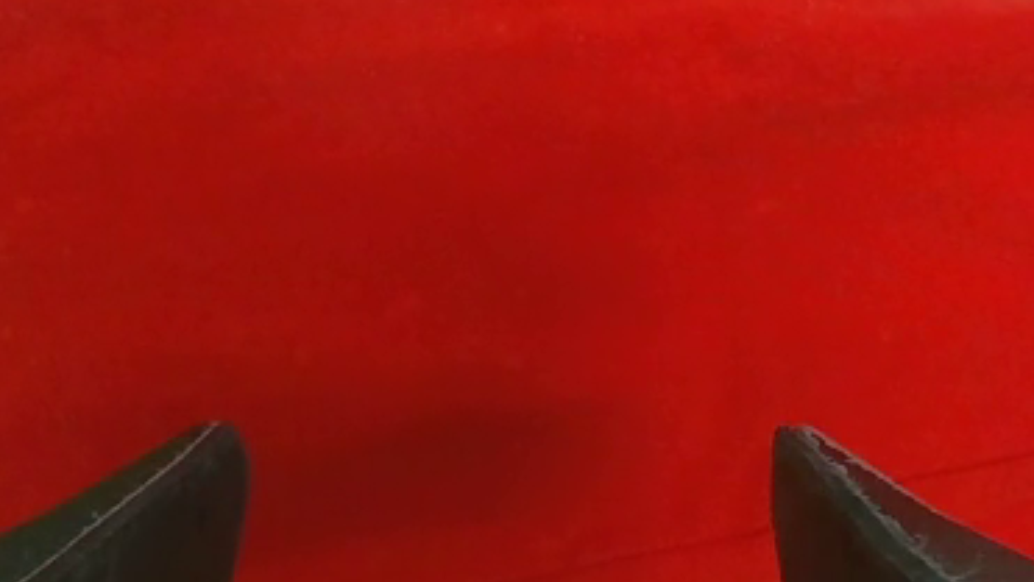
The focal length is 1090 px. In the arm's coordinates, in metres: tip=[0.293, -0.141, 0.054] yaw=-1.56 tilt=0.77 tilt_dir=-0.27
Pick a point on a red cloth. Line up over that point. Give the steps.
Red cloth: at (505, 243)
Where the gripper would land: (457, 392)
Gap right in the image ≈ 0.008 m
Gap up in the image ≈ 0.025 m
Image right, in the arm's axes = (cos(yaw), sin(yaw)) = (cos(-1.56), sin(-1.56)) = (0.011, -1.000)
Image up, in the arm's axes = (-sin(yaw), cos(yaw)) = (1.000, 0.011)
Move = gap right × image right + gap up × image up = 0.008 × (0.011, -1.000) + 0.025 × (1.000, 0.011) = (0.025, -0.008) m
New position = tip + move = (0.293, -0.141) + (0.025, -0.008) = (0.318, -0.149) m
Distance to move = √(0.025² + (-0.008)²) = 0.026 m
Lined up before the move (within 0.02 m)? 0.026 ≥ 0.02, so no
